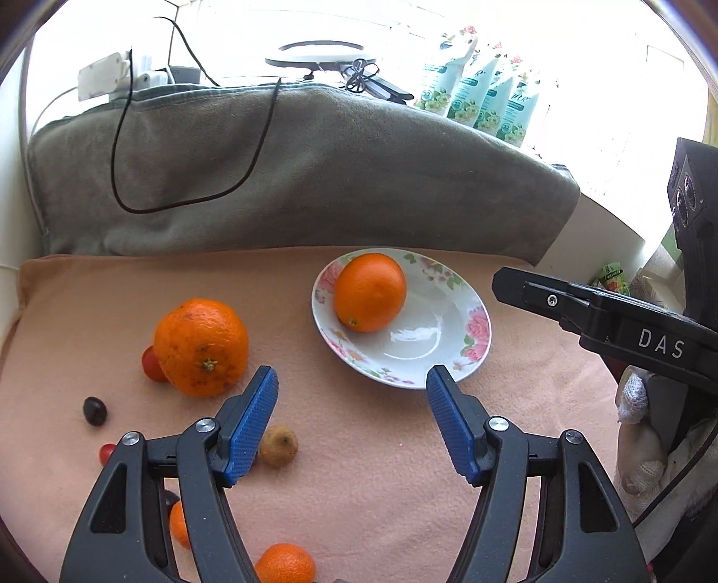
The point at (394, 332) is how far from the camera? about 264 mm
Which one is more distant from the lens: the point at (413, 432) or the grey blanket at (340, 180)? the grey blanket at (340, 180)
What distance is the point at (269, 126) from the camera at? about 204 mm
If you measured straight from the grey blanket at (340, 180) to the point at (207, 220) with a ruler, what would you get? about 141 mm
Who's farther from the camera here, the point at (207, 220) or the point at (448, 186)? the point at (448, 186)
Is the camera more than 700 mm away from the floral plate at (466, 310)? no
